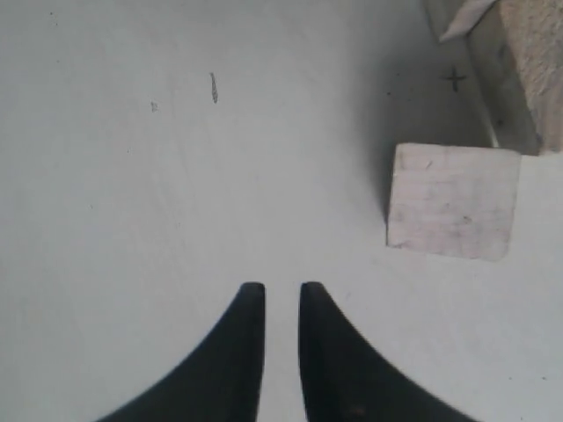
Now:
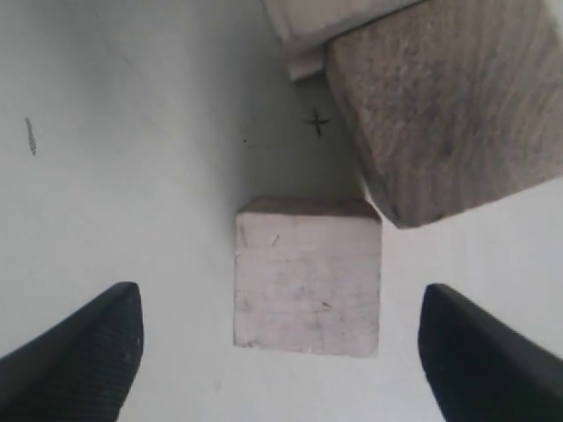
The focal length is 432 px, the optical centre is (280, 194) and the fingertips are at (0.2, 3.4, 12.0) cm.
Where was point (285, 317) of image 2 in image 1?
[431, 226]
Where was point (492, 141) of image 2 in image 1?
out of view
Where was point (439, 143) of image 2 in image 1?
out of view
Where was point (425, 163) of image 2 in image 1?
out of view
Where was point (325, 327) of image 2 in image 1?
[464, 236]
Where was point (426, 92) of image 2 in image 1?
out of view
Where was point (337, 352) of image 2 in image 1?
[472, 256]
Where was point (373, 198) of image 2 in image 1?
[503, 142]
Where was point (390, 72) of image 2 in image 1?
[546, 27]
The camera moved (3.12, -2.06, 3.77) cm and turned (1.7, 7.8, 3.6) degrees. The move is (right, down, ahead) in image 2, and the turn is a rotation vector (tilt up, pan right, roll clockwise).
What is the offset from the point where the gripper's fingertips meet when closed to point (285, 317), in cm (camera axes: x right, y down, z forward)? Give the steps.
In image 1: (431, 226)
Lens distortion: small
Corrected for the turn = (431, 226) rotated by (-1.7, -7.8, -3.6) degrees = (370, 230)
Parallax in y = 230 - 317 = -87 px
Pixels from centre = 230 - 194 = 36 px
Depth = (focal length * move down - pixels from centre * move ahead) / parallax = (432 * (-2.06) - 36 * 3.77) / (-87) = (-889.92 - 135.72) / (-87) = -1025.64 / (-87) = 11.8 cm
Right of the camera = (x - centre x) * depth / focal length = (285 - 280) * 11.8 / 432 = 0.1 cm
Down from the camera = (y - centre y) * depth / focal length = (317 - 194) * 11.8 / 432 = 3.4 cm
Offset = (right, down, depth) - fingertips = (0.1, 3.4, 11.8) - (0.2, 3.4, 12.0) = (-0.1, 0.0, -0.2) cm
Between the fingers? yes
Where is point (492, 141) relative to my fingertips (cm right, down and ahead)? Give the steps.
In image 1: out of view, so can't triangulate
Estimated depth: about 10.1 cm
Right of the camera = (x - centre x) * depth / focal length = (492 - 280) * 10.1 / 432 = 5.0 cm
Down from the camera = (y - centre y) * depth / focal length = (141 - 194) * 10.1 / 432 = -1.2 cm
Offset = (right, down, depth) - fingertips = (5.0, -1.2, 10.1) - (0.2, 3.4, 12.0) = (4.8, -4.6, -1.9) cm
Between the fingers? no
